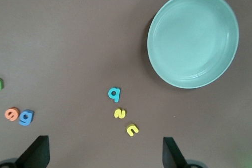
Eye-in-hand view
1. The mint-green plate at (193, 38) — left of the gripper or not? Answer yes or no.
No
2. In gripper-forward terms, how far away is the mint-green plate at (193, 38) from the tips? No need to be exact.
Roughly 26 centimetres
